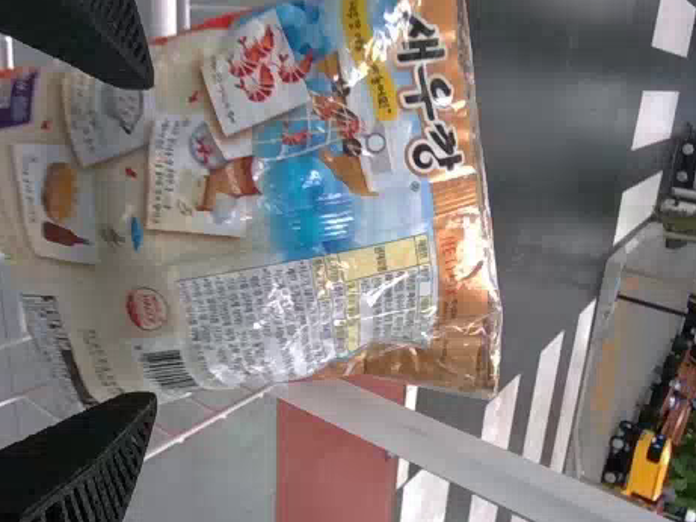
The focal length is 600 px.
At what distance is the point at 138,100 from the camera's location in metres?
0.20

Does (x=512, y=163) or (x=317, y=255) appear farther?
(x=512, y=163)

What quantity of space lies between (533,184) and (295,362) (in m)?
3.46

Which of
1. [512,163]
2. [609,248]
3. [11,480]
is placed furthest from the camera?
[609,248]

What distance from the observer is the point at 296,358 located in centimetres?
22.1

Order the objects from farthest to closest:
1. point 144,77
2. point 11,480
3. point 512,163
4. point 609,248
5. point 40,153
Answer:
1. point 609,248
2. point 512,163
3. point 40,153
4. point 144,77
5. point 11,480

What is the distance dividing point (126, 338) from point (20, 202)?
0.06 m

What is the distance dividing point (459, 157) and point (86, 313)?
0.474 ft

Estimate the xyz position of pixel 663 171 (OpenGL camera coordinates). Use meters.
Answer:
(3.357, 0.958, -6.054)

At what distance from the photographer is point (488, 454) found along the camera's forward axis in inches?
9.93

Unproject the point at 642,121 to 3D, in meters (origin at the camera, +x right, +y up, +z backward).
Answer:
(2.564, 1.221, -4.954)

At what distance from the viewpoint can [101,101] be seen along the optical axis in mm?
205

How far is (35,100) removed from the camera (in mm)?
209

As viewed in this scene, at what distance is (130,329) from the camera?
0.22 metres

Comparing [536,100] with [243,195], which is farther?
[536,100]

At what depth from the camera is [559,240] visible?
13.283ft

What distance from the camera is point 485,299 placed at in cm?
23.0

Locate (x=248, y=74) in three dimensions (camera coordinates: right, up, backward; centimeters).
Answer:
(-3.3, 6.3, -20.0)

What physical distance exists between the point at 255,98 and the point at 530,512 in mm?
191

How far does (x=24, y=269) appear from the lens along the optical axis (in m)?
0.22

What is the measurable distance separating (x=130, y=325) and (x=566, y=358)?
5.21 meters

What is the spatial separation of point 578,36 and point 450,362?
373.2 cm

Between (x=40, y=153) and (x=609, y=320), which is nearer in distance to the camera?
(x=40, y=153)
